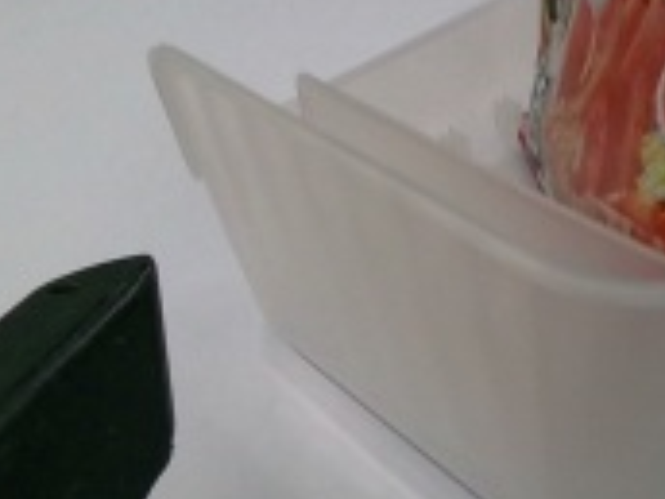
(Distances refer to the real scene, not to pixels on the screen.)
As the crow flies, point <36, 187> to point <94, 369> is 241 mm.
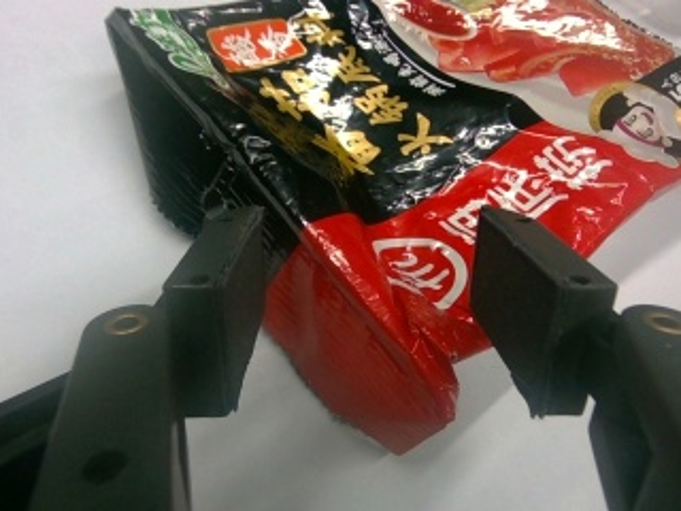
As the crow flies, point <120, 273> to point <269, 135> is 55 mm.
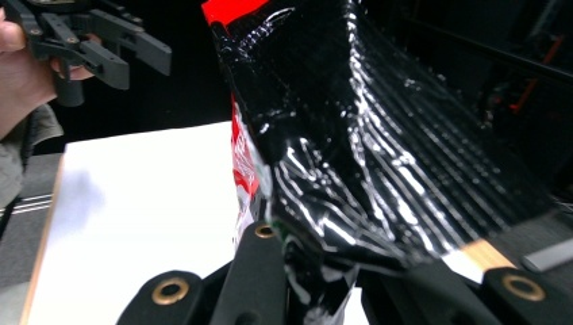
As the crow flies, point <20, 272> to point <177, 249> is 1079 mm.
